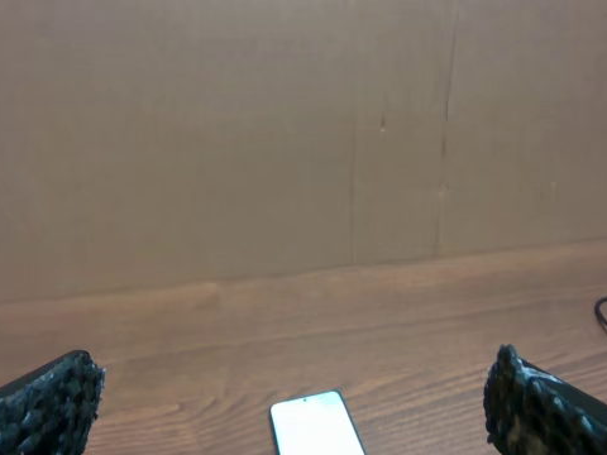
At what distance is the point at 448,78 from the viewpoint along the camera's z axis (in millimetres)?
608

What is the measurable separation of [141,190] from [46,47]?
219 mm

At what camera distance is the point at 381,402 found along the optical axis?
42.6cm

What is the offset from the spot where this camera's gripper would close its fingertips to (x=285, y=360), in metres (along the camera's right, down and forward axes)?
(-0.020, 0.126, 0.396)

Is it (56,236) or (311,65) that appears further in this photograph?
(56,236)

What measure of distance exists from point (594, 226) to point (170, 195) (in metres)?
0.73

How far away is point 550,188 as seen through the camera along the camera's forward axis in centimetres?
69.5

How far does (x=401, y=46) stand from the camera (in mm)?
583

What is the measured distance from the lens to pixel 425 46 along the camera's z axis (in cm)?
58.7

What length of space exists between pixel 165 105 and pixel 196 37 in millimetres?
101

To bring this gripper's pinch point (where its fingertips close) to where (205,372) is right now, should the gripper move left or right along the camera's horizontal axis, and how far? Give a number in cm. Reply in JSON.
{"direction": "left", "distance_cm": 11.3}

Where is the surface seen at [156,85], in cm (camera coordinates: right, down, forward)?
(-20.3, -19.5, 56.0)

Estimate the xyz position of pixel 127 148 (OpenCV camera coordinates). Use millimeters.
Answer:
(-254, -114, 586)

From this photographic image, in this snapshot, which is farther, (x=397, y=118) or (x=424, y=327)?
(x=397, y=118)

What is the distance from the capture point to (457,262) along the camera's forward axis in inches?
27.14

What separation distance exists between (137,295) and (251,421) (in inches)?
12.82

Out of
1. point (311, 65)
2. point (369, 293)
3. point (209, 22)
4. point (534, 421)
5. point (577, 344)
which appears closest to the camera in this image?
point (534, 421)

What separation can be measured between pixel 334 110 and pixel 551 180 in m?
0.39

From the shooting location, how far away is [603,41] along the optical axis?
0.61 meters

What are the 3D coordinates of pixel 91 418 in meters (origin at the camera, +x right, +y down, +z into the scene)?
(-0.050, 0.045, 0.094)

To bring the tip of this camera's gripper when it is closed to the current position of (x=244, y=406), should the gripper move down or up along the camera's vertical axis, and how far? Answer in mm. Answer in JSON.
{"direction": "down", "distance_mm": 155}

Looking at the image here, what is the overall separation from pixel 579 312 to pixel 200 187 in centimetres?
55.7

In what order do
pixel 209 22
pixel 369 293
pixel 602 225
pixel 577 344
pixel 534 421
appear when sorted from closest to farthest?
pixel 534 421 → pixel 577 344 → pixel 209 22 → pixel 369 293 → pixel 602 225

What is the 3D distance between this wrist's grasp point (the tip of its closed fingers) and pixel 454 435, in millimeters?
363

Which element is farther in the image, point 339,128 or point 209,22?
point 339,128

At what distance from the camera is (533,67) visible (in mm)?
617

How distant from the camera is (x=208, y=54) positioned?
55.5 cm
